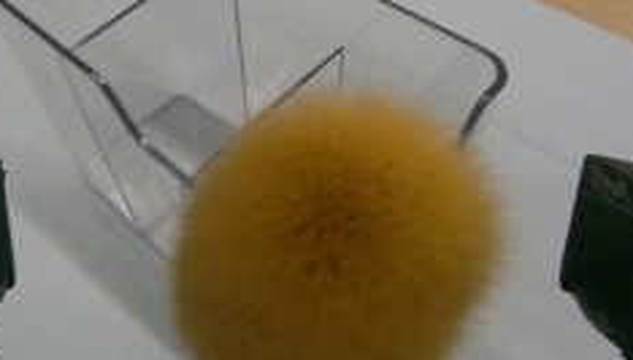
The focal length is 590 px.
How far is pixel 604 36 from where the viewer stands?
0.915ft

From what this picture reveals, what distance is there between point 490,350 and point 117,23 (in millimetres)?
152

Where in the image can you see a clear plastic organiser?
(198,47)

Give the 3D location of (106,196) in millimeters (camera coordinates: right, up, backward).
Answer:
(-80, -6, -216)

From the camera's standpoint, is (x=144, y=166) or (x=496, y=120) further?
(x=496, y=120)

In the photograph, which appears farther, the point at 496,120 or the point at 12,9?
the point at 496,120

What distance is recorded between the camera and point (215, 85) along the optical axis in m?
0.201

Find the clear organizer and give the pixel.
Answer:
[104, 55]

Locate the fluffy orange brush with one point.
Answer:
[334,258]

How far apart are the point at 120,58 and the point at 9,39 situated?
3.4cm

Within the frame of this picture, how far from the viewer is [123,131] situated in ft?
0.443

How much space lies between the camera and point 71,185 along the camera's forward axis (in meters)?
0.227

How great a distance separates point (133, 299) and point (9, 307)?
1.78 inches

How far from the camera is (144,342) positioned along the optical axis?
194 mm

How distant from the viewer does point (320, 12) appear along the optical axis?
0.160m

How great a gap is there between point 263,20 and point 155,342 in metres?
0.112

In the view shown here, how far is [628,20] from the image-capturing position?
0.314 metres

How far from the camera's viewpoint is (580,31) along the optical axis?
0.281m

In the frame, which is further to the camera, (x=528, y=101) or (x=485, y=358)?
(x=528, y=101)

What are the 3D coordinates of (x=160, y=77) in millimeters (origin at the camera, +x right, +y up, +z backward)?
(-48, 32, -175)
